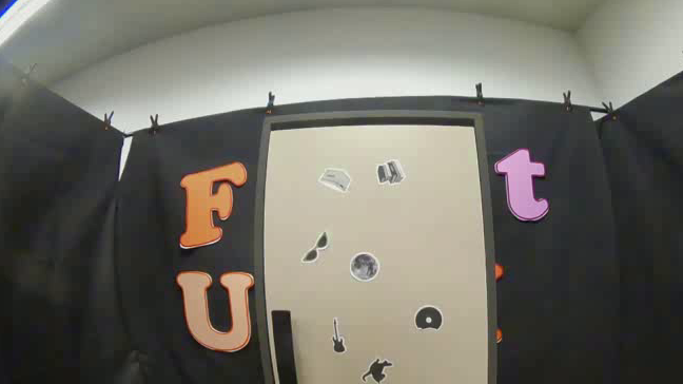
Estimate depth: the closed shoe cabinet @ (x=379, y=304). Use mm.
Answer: Roughly 482 millimetres from the viewpoint.
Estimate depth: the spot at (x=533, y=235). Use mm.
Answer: Roughly 1011 millimetres from the viewpoint.
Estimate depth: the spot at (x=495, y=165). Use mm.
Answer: Roughly 1122 millimetres from the viewpoint.
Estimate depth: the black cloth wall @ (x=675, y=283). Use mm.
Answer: Roughly 676 millimetres from the viewpoint.
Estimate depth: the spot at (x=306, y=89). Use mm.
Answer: Roughly 1424 millimetres from the viewpoint.
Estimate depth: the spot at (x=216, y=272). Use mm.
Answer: Roughly 1047 millimetres from the viewpoint.
